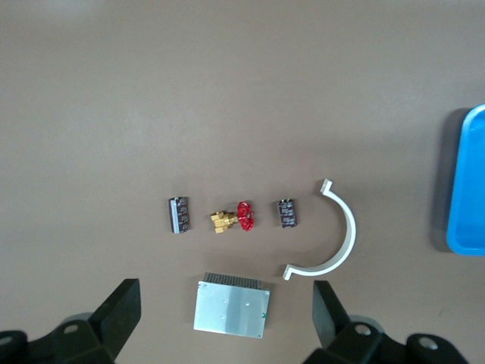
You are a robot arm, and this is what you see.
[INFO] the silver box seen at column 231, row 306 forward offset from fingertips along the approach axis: 14.0in
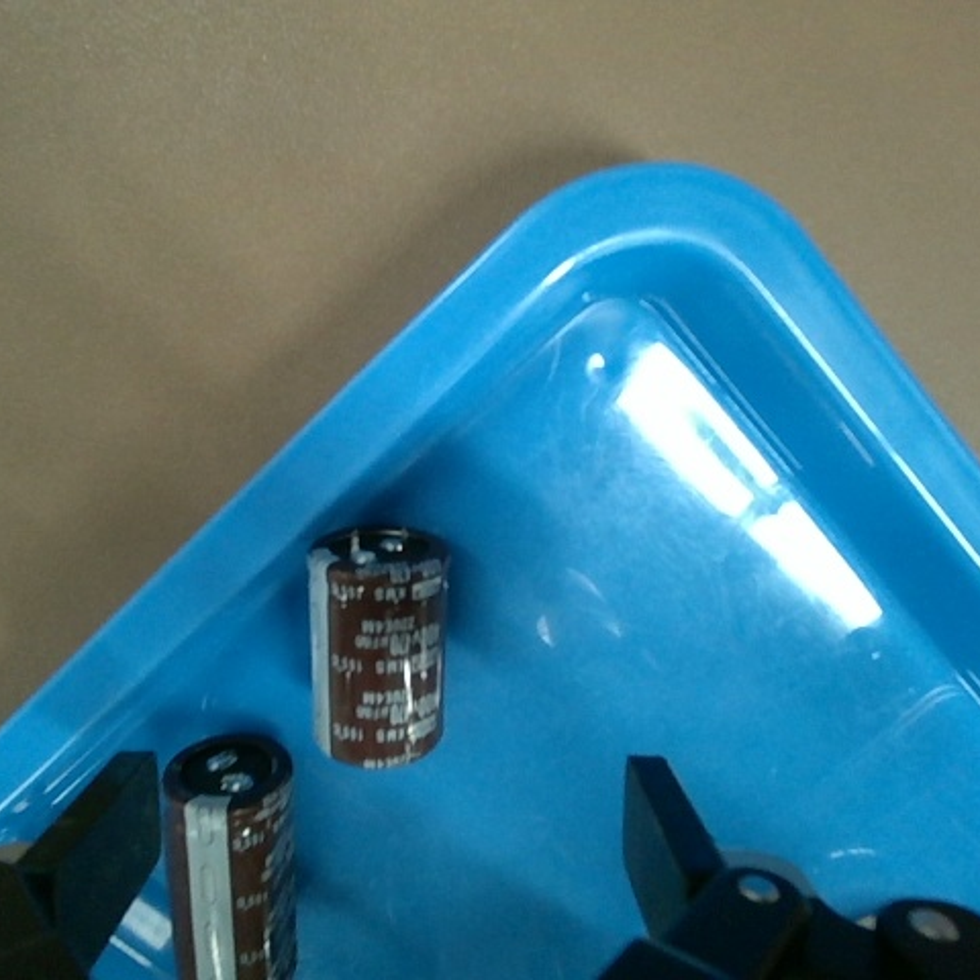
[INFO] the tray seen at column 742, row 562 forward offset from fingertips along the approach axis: 1.0in
